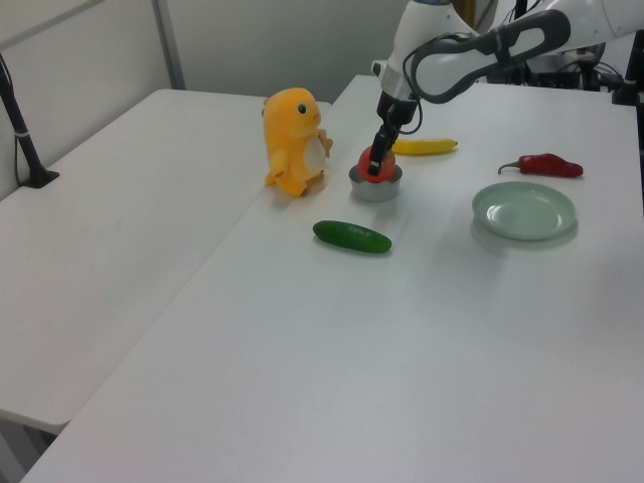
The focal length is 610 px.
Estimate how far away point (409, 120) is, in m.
1.212
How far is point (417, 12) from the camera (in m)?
1.078
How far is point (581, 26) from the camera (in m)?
0.927
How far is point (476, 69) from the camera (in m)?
0.993
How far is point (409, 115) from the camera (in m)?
1.201
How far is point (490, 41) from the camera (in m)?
0.967
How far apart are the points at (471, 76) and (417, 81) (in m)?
0.092
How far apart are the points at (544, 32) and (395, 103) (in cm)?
33.6
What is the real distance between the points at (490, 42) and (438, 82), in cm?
10.1
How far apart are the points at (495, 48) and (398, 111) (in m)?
0.260
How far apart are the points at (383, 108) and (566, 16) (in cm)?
37.9
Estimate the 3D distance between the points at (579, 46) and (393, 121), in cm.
36.3
